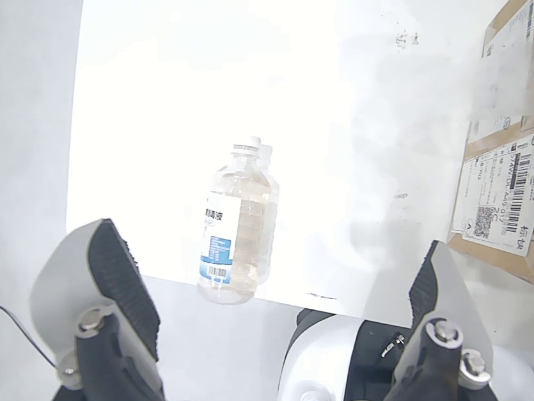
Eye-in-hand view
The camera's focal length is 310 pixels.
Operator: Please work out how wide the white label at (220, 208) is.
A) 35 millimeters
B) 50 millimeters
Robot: A)
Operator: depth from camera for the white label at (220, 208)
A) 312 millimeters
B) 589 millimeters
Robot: A)
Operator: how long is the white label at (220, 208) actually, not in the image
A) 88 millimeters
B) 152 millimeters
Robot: A)
